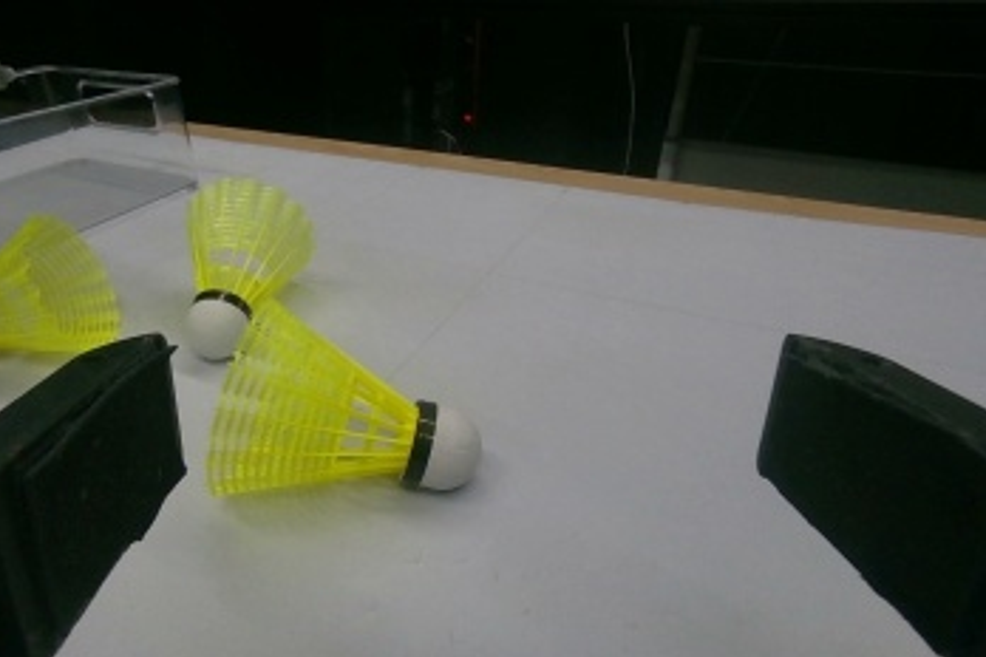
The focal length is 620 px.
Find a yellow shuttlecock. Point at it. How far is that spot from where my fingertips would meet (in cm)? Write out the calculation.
Where the fingertips would meet: at (466, 375), depth ~ 11.2 cm
Yellow shuttlecock: at (245, 219), depth ~ 28.1 cm
Ahead = object depth - fingertip depth = 28.1 - 11.2 = 16.9 cm
Right of the fingertips ~ -8.8 cm
Down from the fingertips ~ -6.1 cm
Straight-line distance = sqrt(ahead**2 + right**2 + down**2) = sqrt(16.9**2 + (-8.8)**2 + (-6.1)**2) = 20.0 cm
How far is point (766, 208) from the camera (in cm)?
42.5
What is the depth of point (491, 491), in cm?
20.4
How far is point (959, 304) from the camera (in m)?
0.30
